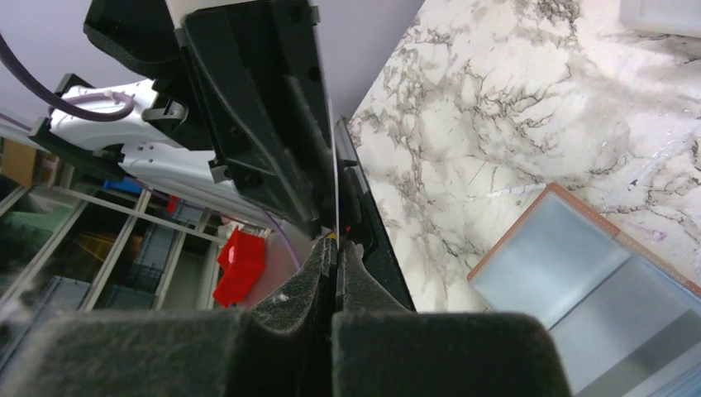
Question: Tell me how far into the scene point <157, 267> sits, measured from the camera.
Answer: Around 228 centimetres.

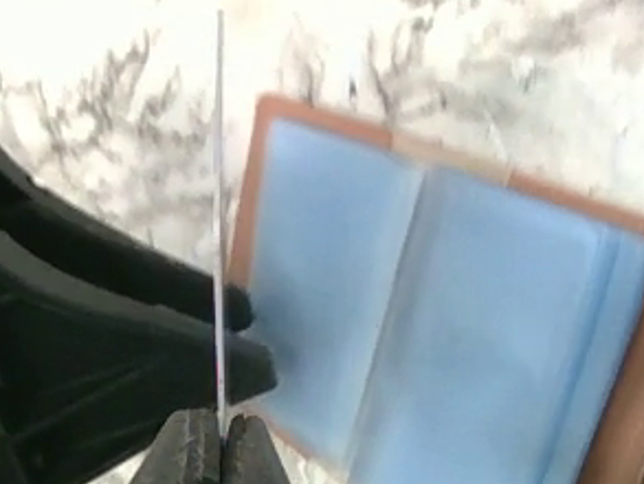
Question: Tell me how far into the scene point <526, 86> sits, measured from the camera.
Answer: Around 25 centimetres.

